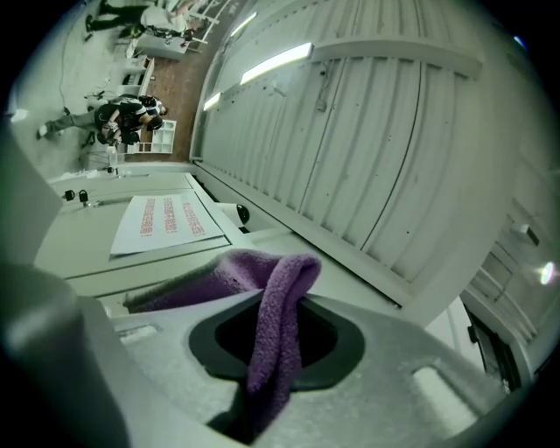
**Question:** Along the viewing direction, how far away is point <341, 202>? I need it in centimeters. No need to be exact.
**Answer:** 112

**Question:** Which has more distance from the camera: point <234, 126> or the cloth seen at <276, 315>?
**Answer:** point <234, 126>

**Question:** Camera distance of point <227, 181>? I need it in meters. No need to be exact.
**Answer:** 2.29

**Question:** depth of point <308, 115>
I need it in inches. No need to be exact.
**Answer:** 47

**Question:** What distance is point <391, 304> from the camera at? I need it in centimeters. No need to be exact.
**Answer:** 69

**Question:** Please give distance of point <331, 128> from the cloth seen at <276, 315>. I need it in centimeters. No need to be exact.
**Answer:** 146

